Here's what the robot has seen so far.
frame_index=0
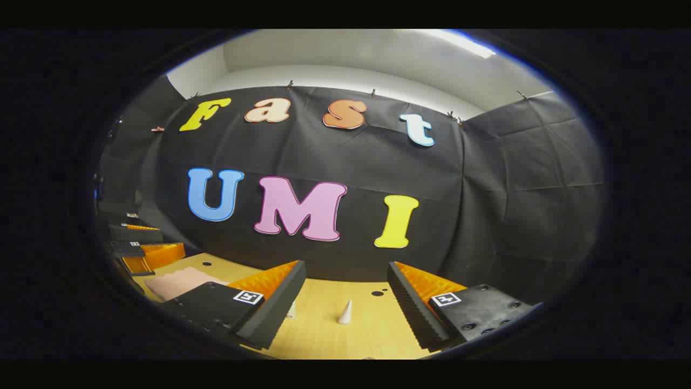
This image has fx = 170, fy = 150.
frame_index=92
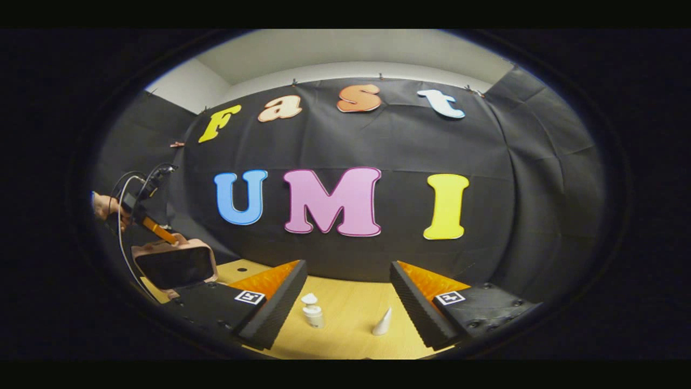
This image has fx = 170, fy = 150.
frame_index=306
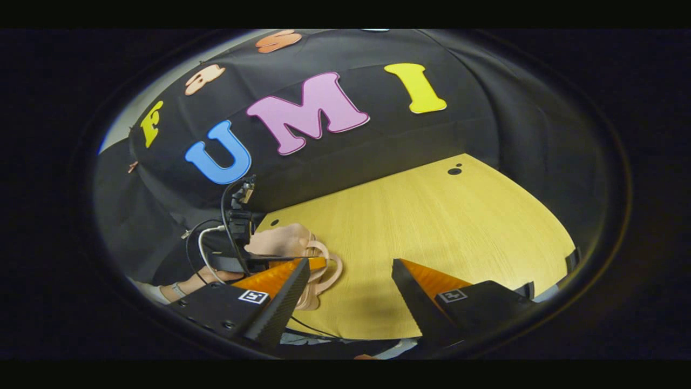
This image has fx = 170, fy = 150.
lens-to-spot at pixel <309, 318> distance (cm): 29.4
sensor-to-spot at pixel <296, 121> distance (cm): 49.5
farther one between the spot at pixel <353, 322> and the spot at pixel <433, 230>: spot at pixel <433, 230>
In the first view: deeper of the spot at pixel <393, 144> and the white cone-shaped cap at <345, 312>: spot at pixel <393, 144>
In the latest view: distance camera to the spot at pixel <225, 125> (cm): 42.4
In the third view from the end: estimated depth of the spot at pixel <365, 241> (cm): 71.1
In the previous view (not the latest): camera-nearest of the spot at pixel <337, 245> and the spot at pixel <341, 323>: spot at pixel <341, 323>
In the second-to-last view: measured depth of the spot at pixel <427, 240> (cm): 55.9
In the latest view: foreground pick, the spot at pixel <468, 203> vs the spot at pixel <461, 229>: spot at pixel <461, 229>
